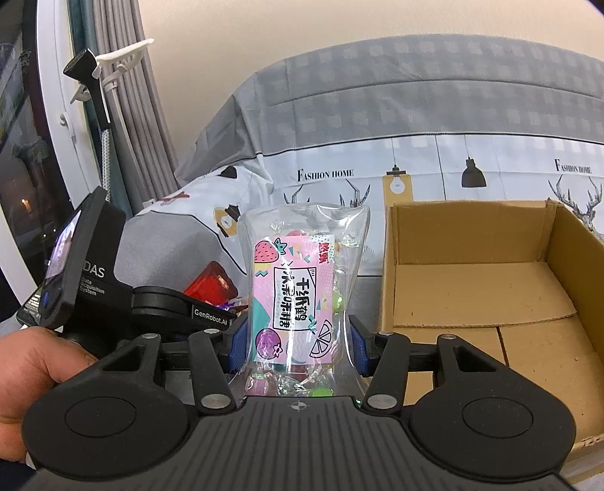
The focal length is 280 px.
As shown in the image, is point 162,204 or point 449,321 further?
point 162,204

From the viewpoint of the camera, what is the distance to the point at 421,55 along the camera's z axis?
0.487 metres

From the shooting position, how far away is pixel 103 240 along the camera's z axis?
0.149 metres

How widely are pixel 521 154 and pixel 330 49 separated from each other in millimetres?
513

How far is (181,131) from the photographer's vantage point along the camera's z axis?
0.955 metres

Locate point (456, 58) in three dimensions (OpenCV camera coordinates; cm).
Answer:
(36.1, -44.8, 45.8)

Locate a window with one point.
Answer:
(22, 150)

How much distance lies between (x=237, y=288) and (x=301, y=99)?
1.516 ft

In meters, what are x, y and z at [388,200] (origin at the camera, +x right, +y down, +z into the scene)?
(0.183, -0.110, 0.560)

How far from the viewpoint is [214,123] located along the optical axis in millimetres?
714

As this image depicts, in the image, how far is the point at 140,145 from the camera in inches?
33.04

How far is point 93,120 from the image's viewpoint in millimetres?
662

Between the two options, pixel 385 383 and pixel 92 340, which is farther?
pixel 92 340

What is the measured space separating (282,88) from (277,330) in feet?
2.207

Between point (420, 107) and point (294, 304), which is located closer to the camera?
point (294, 304)

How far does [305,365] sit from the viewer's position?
110mm

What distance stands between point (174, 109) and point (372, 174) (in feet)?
2.681

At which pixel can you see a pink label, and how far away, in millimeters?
(298,286), 118 millimeters

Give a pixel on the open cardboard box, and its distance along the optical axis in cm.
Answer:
(490, 286), 33.5 cm

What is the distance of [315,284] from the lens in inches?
4.67
